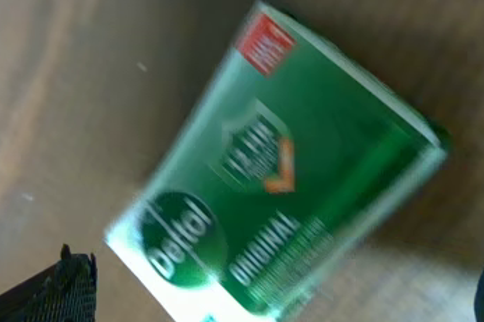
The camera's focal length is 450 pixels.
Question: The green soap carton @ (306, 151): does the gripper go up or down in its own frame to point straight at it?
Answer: up

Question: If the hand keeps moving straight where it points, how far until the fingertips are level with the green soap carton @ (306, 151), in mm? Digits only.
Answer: 19

